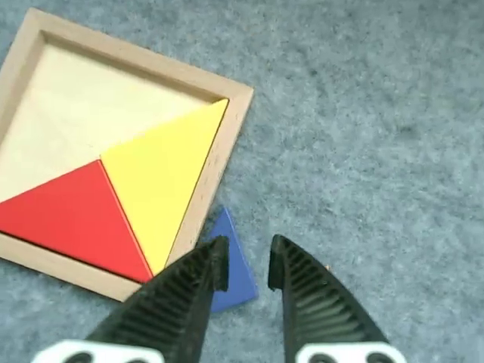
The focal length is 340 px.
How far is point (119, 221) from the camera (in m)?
0.165
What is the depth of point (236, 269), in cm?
16.5
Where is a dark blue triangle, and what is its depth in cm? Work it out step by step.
Pixel: (236, 261)
Opposite edges: (226, 208), (234, 305)
Apparent size = √((234 − 226)² + (305 − 208)²) = 97 px
Actual size ≈ 4.7 cm
Depth = focal length × actual size / apparent size = 340 × 4.7 / 97 = 16.5 cm
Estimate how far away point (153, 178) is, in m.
0.166
